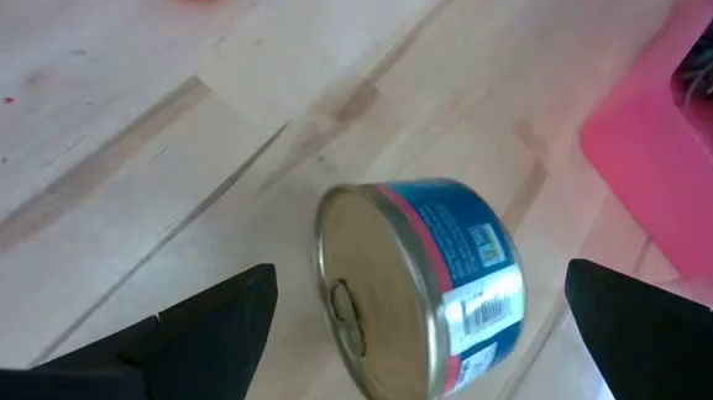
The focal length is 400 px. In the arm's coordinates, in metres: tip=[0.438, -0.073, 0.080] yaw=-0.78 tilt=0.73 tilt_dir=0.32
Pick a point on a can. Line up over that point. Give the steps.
Can: pixel (424, 293)
Spot straight below the gripper: (426, 284)
Error right in the image ≈ -0.001 m
Error up in the image ≈ -0.002 m
Image right, in the arm's axes = (cos(yaw), sin(yaw)) = (cos(-0.78), sin(-0.78)) = (0.711, -0.703)
Image up, in the arm's axes = (-sin(yaw), cos(yaw)) = (0.703, 0.711)
Move = error right × image right + error up × image up = -0.001 × (0.711, -0.703) + (-0.002) × (0.703, 0.711) = (-0.002, -0.001) m
Goal = tip + move = (0.438, -0.073) + (-0.002, -0.001) = (0.436, -0.074) m
Length of the move = √((-0.002)² + (-0.001)²) = 0.002 m
Already lined up (within 0.02 m)? 0.002 < 0.02, so yes
